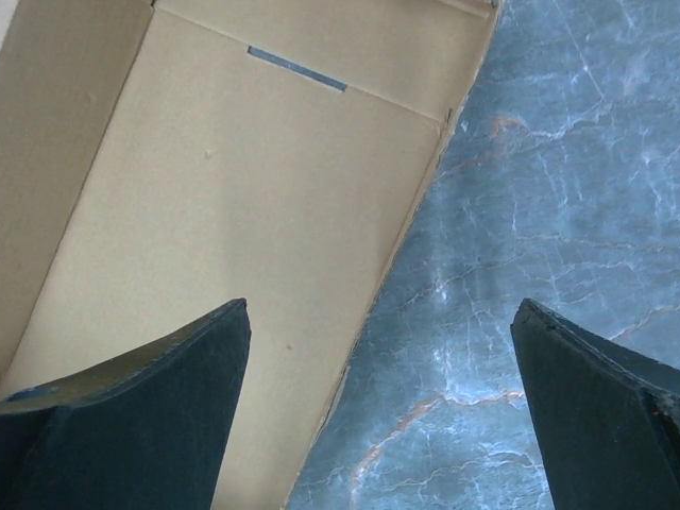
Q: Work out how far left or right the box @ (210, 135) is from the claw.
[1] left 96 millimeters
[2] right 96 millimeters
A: 1
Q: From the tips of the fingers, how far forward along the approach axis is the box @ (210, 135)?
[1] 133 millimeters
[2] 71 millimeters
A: 1
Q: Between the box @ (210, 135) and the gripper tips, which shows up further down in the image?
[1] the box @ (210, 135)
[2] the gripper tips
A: 2
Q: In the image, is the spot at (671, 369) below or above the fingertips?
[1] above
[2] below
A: 2
